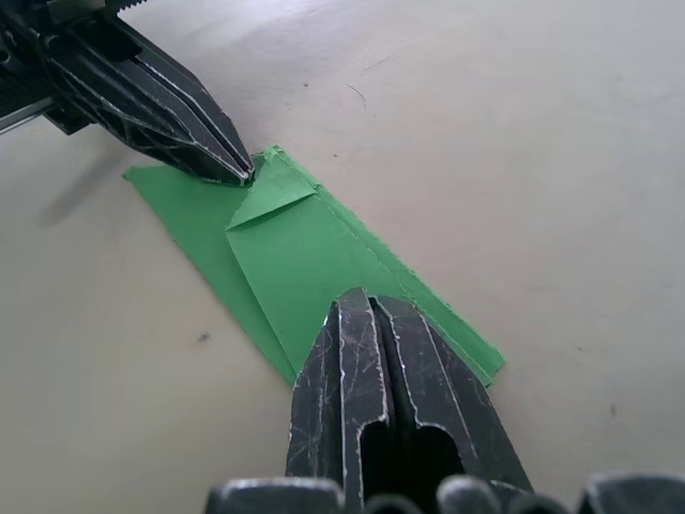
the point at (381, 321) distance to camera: 0.087 meters
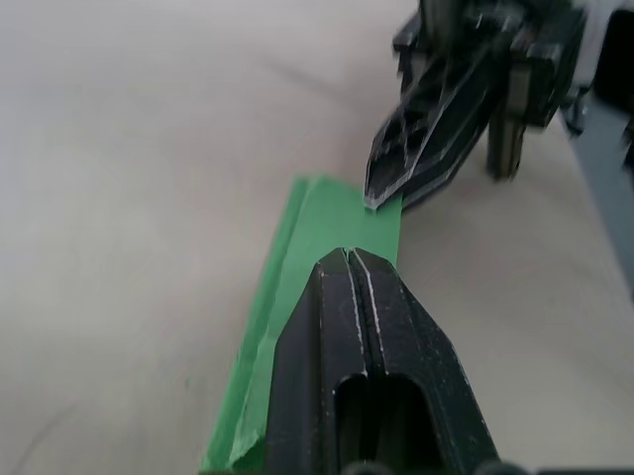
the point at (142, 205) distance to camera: 0.127 meters
